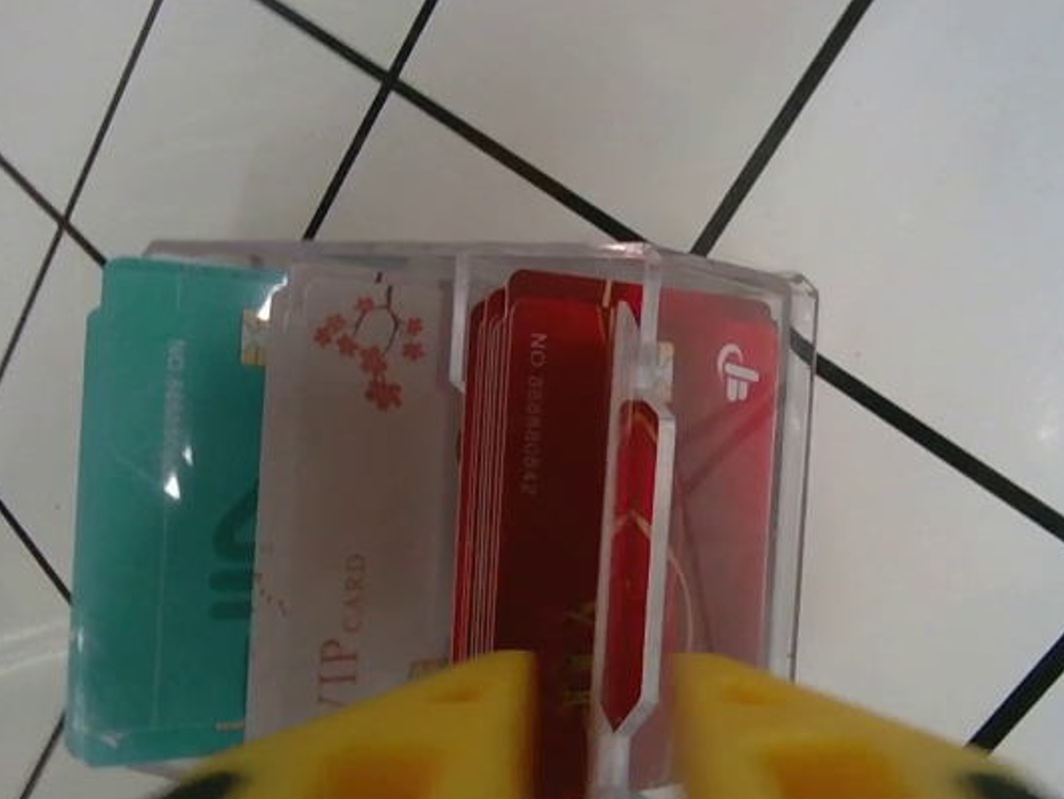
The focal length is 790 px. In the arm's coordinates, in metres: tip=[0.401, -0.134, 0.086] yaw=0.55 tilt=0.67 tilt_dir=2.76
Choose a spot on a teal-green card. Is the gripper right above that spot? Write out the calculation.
Teal-green card: at (170, 418)
Spot straight below the gripper: (728, 608)
Offset right in the image ≈ -0.092 m
Offset up in the image ≈ 0.034 m
Image right, in the arm's axes = (cos(yaw), sin(yaw)) = (cos(0.55), sin(0.55)) = (0.853, 0.523)
Image up, in the arm's axes = (-sin(yaw), cos(yaw)) = (-0.523, 0.853)
Move = offset right × image right + offset up × image up = -0.092 × (0.853, 0.523) + 0.034 × (-0.523, 0.853) = (-0.096, -0.019) m
New position = tip + move = (0.401, -0.134) + (-0.096, -0.019) = (0.305, -0.153) m
Distance to move = √((-0.096)² + (-0.019)²) = 0.098 m
Lined up (within 0.02 m)? 0.098 ≥ 0.02, so no
